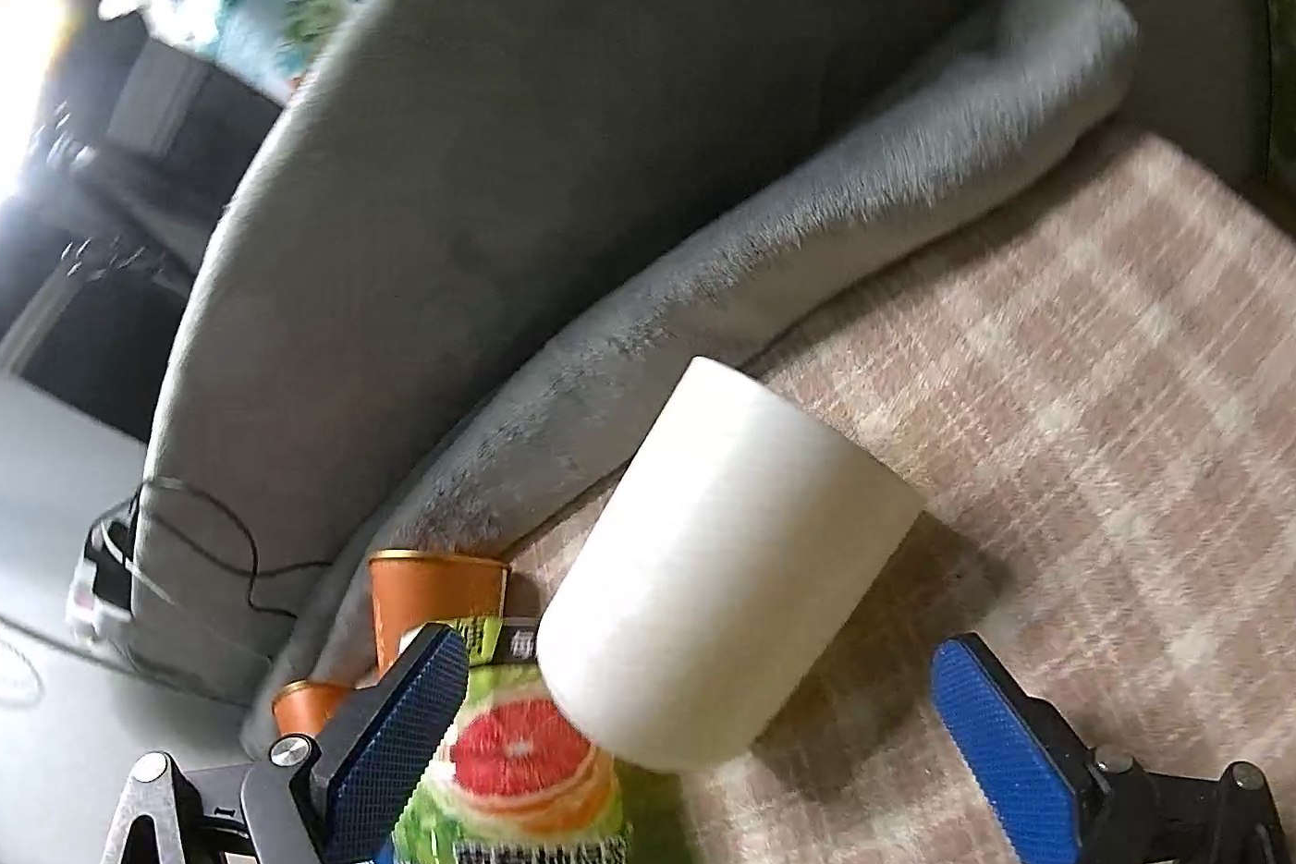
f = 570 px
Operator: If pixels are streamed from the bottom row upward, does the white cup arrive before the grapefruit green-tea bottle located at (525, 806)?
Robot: no
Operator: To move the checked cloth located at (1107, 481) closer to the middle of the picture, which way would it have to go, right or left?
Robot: left
